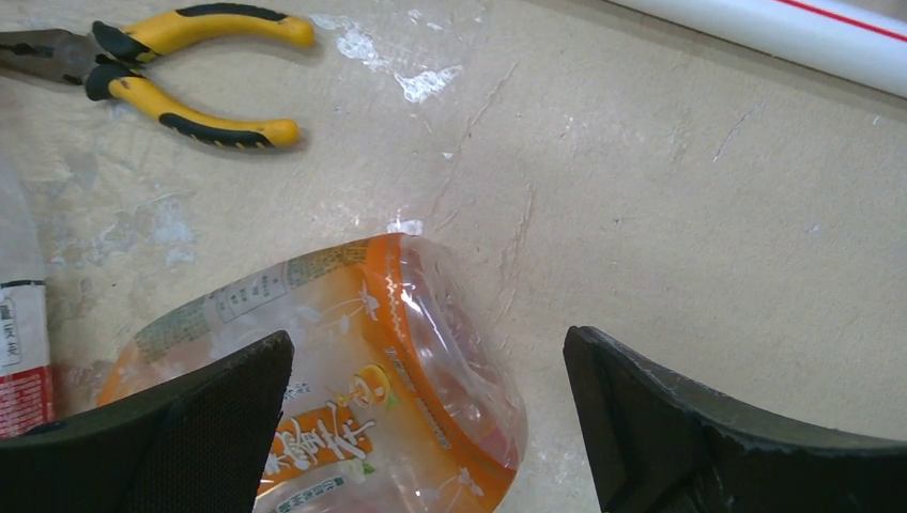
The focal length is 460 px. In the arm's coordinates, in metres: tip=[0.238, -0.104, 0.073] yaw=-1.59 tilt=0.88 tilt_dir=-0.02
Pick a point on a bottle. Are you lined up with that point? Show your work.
Bottle: pixel (27, 392)
Going straight down, the gripper lands at: (442, 316)
Offset right in the picture ≈ -0.172 m
Offset up in the picture ≈ -0.031 m
Picture right, in the arm's axes = (cos(yaw), sin(yaw)) = (cos(-1.59), sin(-1.59)) = (-0.019, -1.000)
Picture up, in the arm's axes = (-sin(yaw), cos(yaw)) = (1.000, -0.019)
Move = offset right × picture right + offset up × picture up = -0.172 × (-0.019, -1.000) + (-0.031) × (1.000, -0.019) = (-0.028, 0.173) m
Goal = tip + move = (0.238, -0.104) + (-0.028, 0.173) = (0.210, 0.069) m
Distance to move = √((-0.028)² + 0.173²) = 0.175 m
Lined up (within 0.02 m)? 0.175 ≥ 0.02, so no
